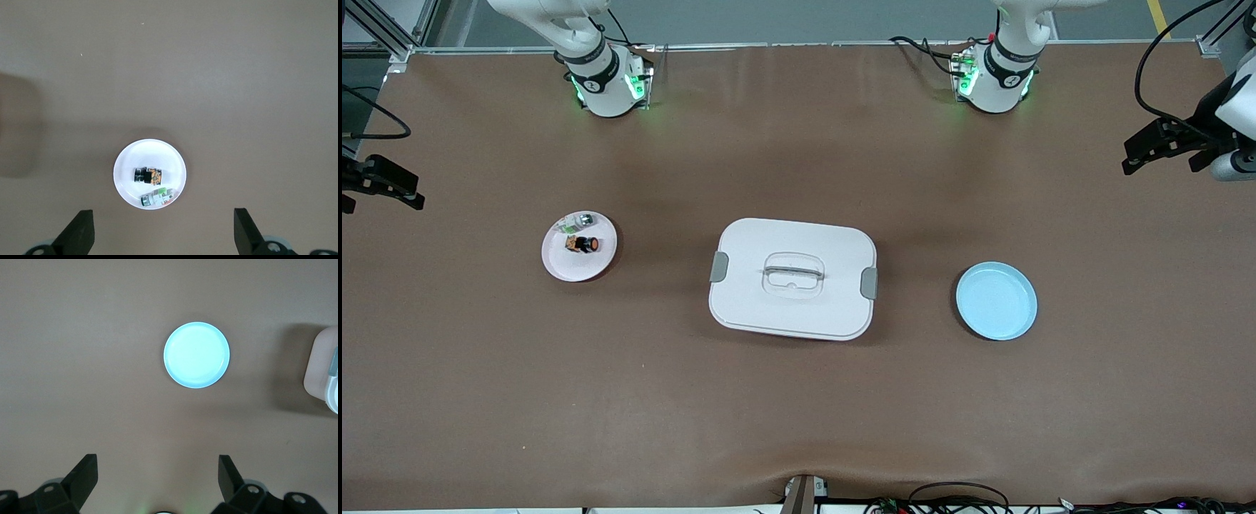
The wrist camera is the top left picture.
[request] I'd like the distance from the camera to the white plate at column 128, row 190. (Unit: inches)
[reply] 24.7
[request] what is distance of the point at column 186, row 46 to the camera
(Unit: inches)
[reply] 23.0
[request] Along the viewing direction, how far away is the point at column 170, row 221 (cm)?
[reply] 63.9
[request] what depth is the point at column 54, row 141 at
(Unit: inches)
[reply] 24.2
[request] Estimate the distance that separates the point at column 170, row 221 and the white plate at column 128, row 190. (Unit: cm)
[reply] 13.9
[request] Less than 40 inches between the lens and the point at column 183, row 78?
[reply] yes
